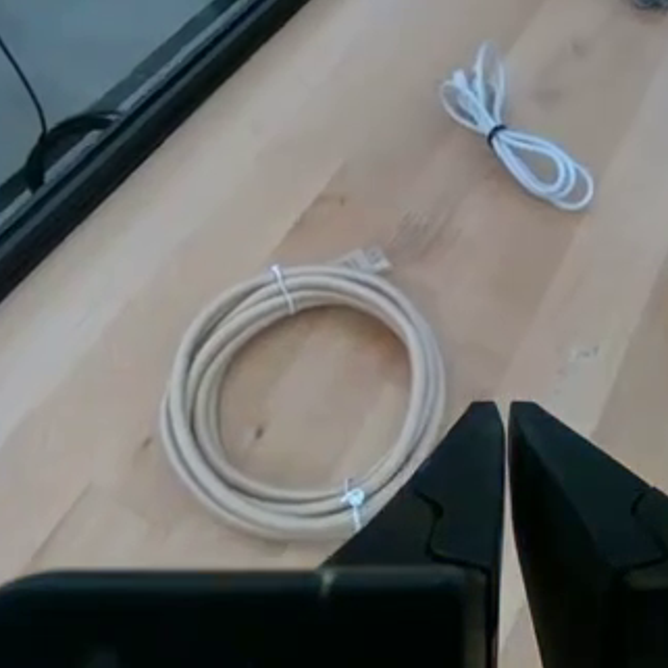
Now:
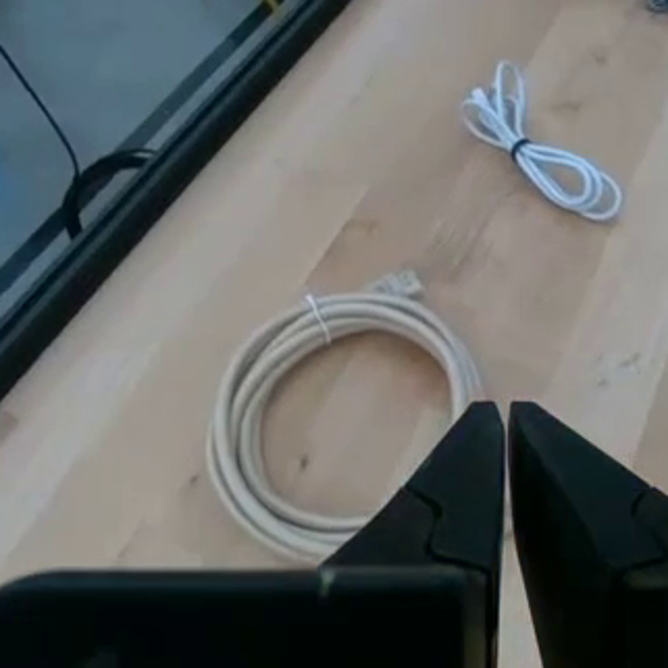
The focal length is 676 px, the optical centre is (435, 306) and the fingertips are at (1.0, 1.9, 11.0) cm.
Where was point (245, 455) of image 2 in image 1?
[201, 425]
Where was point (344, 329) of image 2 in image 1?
[308, 302]
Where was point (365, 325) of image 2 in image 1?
[329, 299]
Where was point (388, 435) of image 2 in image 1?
[346, 409]
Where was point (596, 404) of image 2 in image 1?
[555, 392]
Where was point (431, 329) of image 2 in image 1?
[396, 307]
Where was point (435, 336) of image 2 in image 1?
[400, 314]
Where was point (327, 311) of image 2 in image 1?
[292, 282]
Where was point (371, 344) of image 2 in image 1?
[334, 318]
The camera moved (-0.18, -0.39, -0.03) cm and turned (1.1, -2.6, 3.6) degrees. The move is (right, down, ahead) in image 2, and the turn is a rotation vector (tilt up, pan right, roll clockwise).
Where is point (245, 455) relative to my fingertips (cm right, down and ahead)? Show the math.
Match in image 1: (201, 425)
Lens distortion: small
With the camera's turn undone = (201, 425) rotated by (-1.1, 2.6, -3.6) degrees = (242, 450)
Disparity in y = 450 - 455 = -5 px, too small to triangulate
Depth by eye ~ 31.0 cm
Right of the camera = (x - centre x) * depth / focal length = (245 - 435) * 31.0 / 676 = -8.7 cm
Down from the camera = (y - centre y) * depth / focal length = (455 - 306) * 31.0 / 676 = 6.8 cm
Offset = (right, down, depth) - fingertips = (-8.7, 6.8, 31.0) - (1.0, 1.9, 11.0) = (-9.7, 4.9, 20.0) cm
Between the fingers? no
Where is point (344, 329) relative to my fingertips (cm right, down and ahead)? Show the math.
Match in image 1: (308, 302)
Lens distortion: small
With the camera's turn undone = (308, 302) rotated by (-1.1, 2.6, -3.6) degrees = (340, 322)
Disparity in y = 322 - 329 = -7 px, too small to triangulate
Depth by eye ~ 33.8 cm
Right of the camera = (x - centre x) * depth / focal length = (344 - 435) * 33.8 / 676 = -4.5 cm
Down from the camera = (y - centre y) * depth / focal length = (329 - 306) * 33.8 / 676 = 1.1 cm
Offset = (right, down, depth) - fingertips = (-4.5, 1.1, 33.8) - (1.0, 1.9, 11.0) = (-5.5, -0.8, 22.8) cm
Between the fingers? no
